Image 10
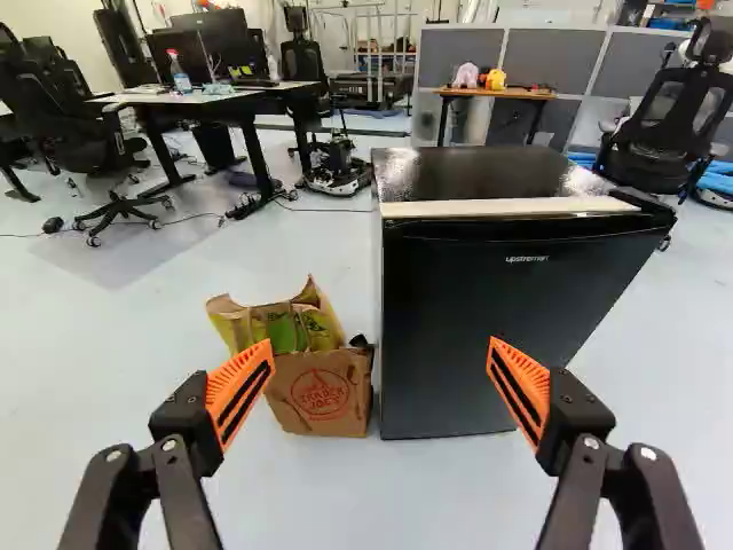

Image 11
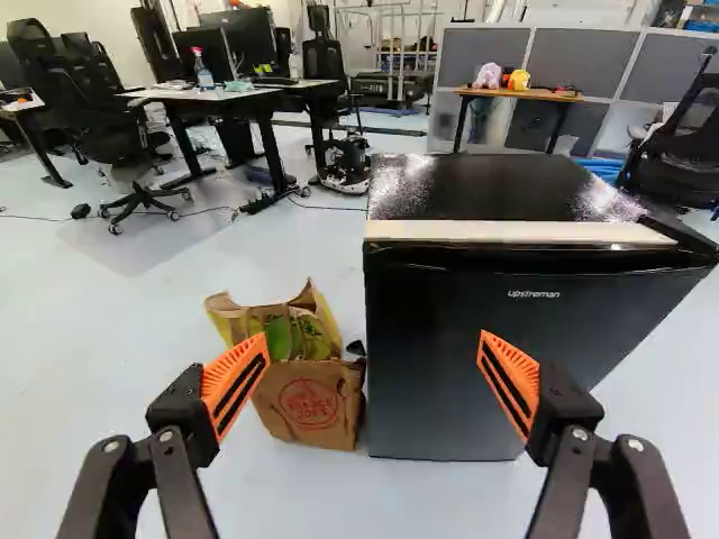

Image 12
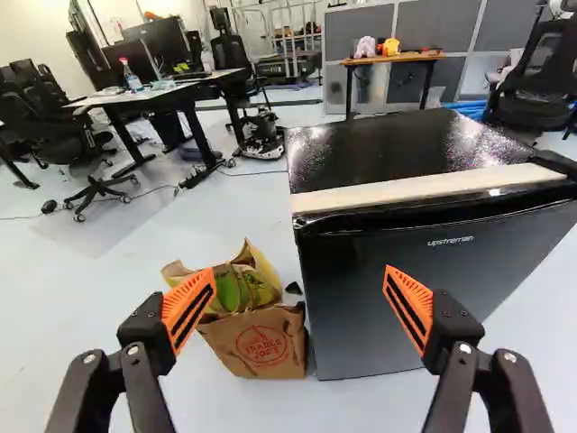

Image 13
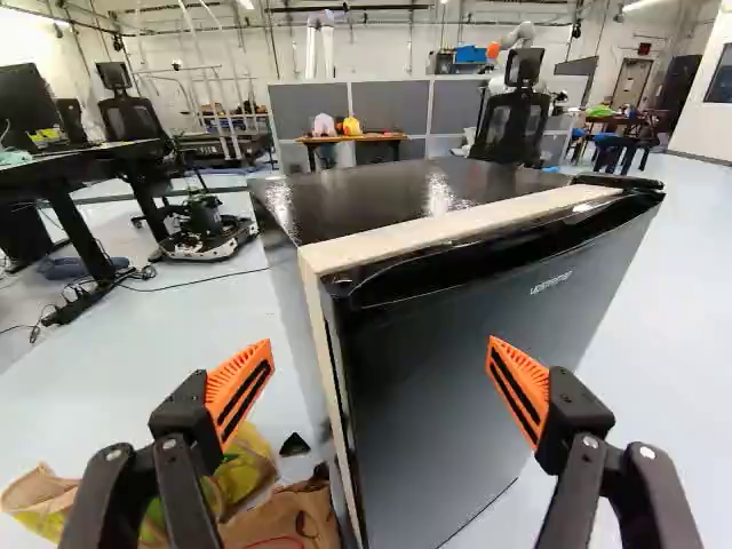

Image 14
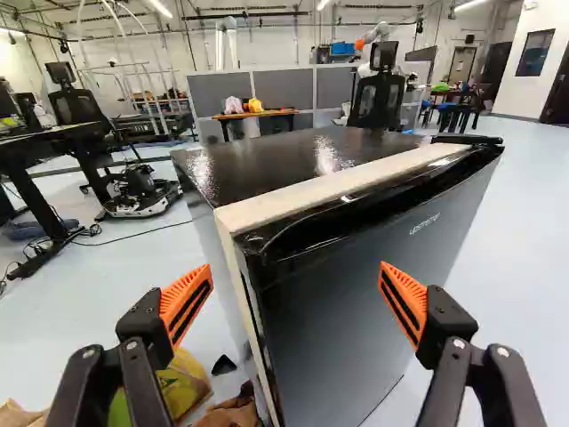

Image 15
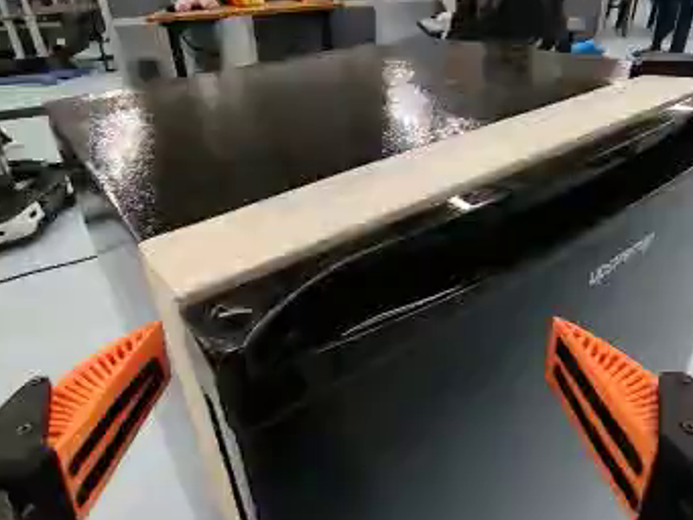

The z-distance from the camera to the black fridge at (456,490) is 0.27 m.
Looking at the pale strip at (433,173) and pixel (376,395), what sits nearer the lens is pixel (376,395).
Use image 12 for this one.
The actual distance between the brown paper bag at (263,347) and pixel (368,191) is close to 0.67 m.
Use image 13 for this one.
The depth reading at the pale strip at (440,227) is 0.25 m.
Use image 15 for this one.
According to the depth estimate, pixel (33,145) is 3.07 m from the camera.
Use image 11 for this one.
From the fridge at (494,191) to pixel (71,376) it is 1.65 m.
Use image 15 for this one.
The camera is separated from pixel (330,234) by 0.19 m.
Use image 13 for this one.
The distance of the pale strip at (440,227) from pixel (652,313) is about 1.78 m.
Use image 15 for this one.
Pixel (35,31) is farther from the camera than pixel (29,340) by 2.99 m.
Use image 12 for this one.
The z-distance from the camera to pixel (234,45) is 2.07 m.
